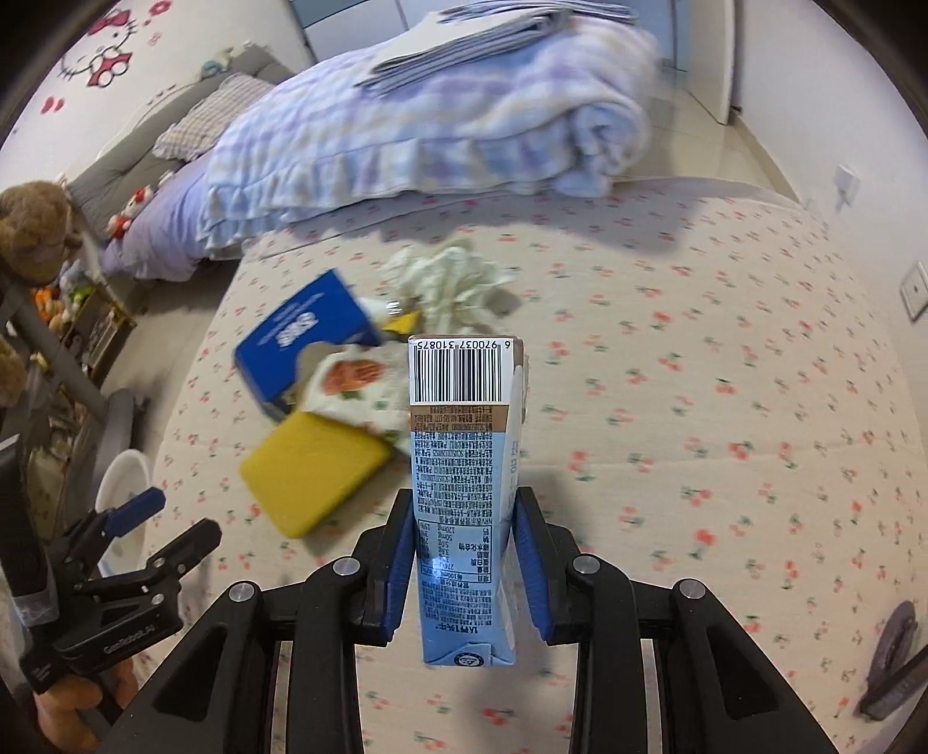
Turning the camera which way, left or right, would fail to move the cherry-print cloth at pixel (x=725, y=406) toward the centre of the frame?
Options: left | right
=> left
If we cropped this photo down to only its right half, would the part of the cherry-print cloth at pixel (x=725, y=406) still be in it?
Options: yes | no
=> yes
